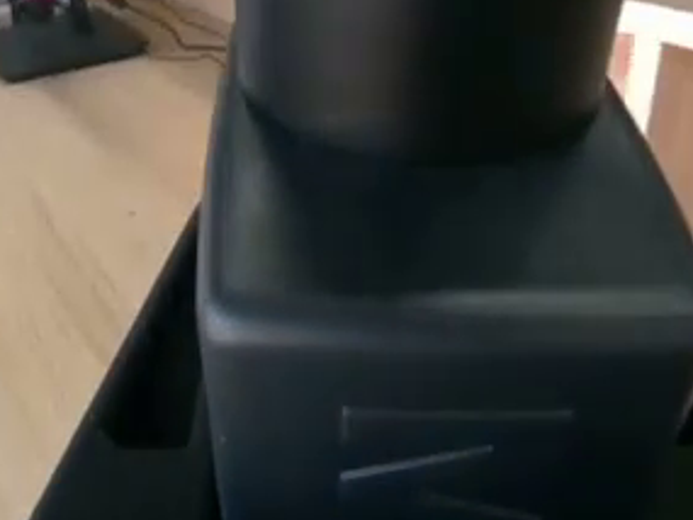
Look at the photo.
Camera-to-bottle at column 443, row 287 range? (Unit: millimeters) Roughly is fine.

57

Depth-wise, which is further back, the spot at pixel column 361, row 42 or the spot at pixel column 120, row 64?

spot at pixel column 120, row 64

Let me know the depth of the spot at pixel column 436, row 428. (Unit: millimeters) Roughly is fine.

61

Estimate the camera's range to the spot at pixel column 346, row 40. (Unit: millimeters) Roughly is fine.

63

Estimate the camera's range to the spot at pixel column 431, row 168. (Unit: millimeters) Roughly is fine.

67

